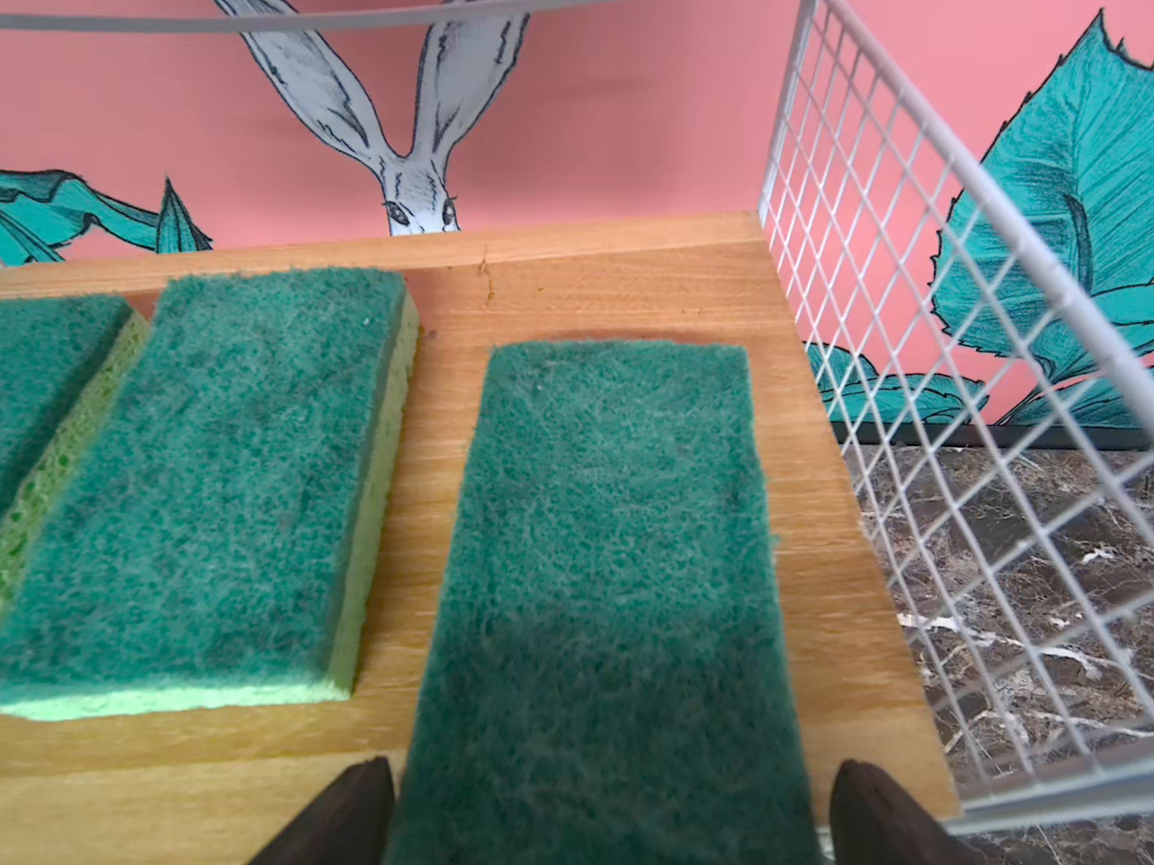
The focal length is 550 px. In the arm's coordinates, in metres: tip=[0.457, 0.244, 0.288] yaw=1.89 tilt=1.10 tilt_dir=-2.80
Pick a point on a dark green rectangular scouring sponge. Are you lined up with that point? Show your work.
Dark green rectangular scouring sponge: at (606, 784)
Spot straight below the gripper: (601, 795)
Gap right in the picture ≈ 0.000 m
Gap up in the picture ≈ 0.001 m
Picture right, in the arm's axes = (cos(yaw), sin(yaw)) = (cos(1.89), sin(1.89)) = (-0.314, 0.949)
Picture up, in the arm's axes = (-sin(yaw), cos(yaw)) = (-0.949, -0.314)
Move = gap right · picture right + gap up · picture up = 0.000 · (-0.314, 0.949) + 0.001 · (-0.949, -0.314) = (-0.001, 0.000) m
Target = tip + move = (0.457, 0.244) + (-0.001, 0.000) = (0.456, 0.244) m
Length of the move = √((-0.001)² + 0.000²) = 0.001 m
Lined up (within 0.02 m)? 0.001 < 0.02, so yes
